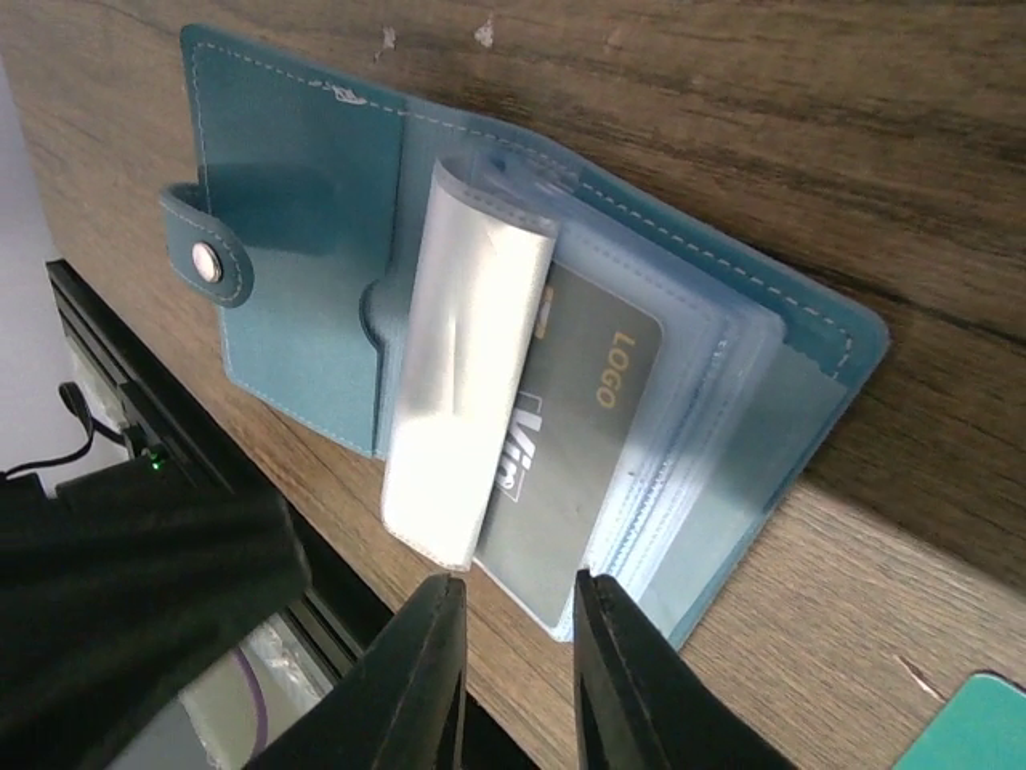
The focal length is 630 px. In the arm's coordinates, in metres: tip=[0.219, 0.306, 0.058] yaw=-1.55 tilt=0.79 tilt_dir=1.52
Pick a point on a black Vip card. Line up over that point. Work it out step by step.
Black Vip card: pixel (593, 352)
Where the gripper would land: (643, 524)
Gap right in the picture ≈ -0.010 m
Gap up in the picture ≈ 0.032 m
Picture right, in the arm's axes = (cos(yaw), sin(yaw)) = (cos(-1.55), sin(-1.55)) = (0.021, -1.000)
Picture up, in the arm's axes = (-sin(yaw), cos(yaw)) = (1.000, 0.021)
Move = gap right · picture right + gap up · picture up = -0.010 · (0.021, -1.000) + 0.032 · (1.000, 0.021) = (0.032, 0.011) m
New position = tip + move = (0.219, 0.306) + (0.032, 0.011) = (0.251, 0.317) m
Distance to move = √(0.032² + 0.011²) = 0.034 m
Lined up before the move (within 0.02 m)? 0.034 ≥ 0.02, so no
